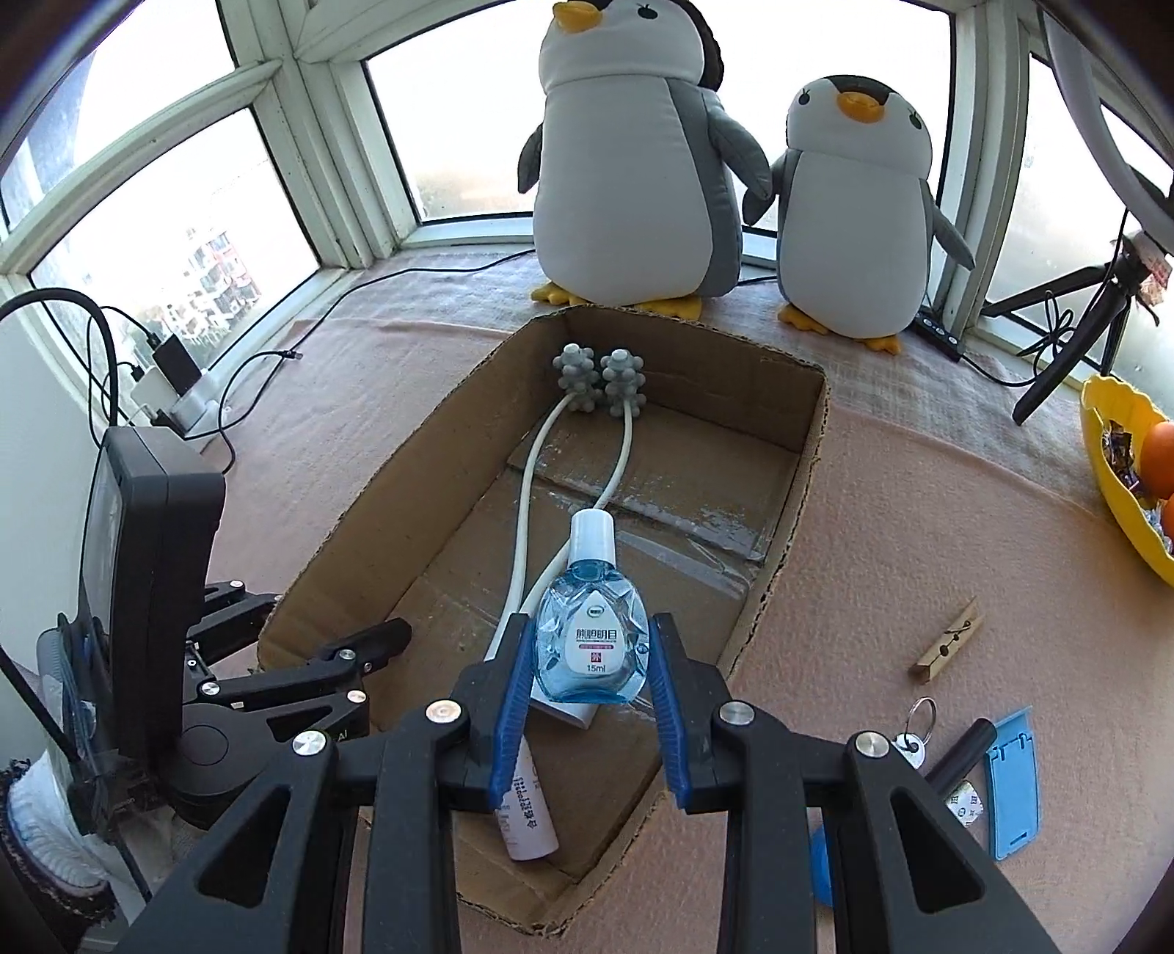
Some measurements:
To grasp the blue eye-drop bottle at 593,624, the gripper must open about 1.1 inches.
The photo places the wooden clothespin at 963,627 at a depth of 6.3 inches.
